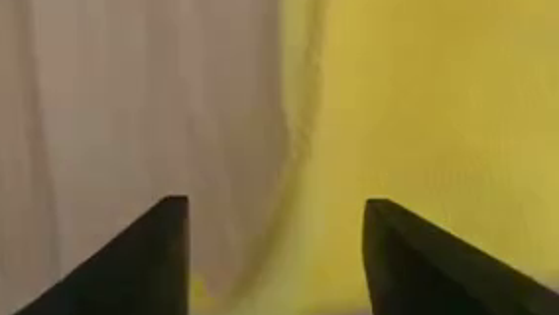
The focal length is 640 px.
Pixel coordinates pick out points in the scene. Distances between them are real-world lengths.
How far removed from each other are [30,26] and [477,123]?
0.116m

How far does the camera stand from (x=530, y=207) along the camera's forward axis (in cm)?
16.4

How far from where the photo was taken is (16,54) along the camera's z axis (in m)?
0.159

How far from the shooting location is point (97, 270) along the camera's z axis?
75 millimetres

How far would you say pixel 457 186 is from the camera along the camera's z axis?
163 mm

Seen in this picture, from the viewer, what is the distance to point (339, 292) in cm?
15.7

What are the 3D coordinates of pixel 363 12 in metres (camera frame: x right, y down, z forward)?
(0.021, -0.037, 0.163)

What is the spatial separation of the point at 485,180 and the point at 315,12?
0.195ft

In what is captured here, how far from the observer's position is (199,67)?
16.1 cm

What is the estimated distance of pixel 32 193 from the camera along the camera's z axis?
158 mm

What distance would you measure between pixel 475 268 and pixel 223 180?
0.090m

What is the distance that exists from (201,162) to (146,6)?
4.3 cm

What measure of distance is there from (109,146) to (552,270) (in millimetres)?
114

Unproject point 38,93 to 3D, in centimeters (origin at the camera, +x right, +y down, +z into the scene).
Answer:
(-6.2, -1.6, 15.9)

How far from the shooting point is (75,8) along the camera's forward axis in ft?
0.524

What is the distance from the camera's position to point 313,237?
161 mm

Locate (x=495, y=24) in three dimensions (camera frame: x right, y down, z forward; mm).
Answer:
(54, -34, 165)
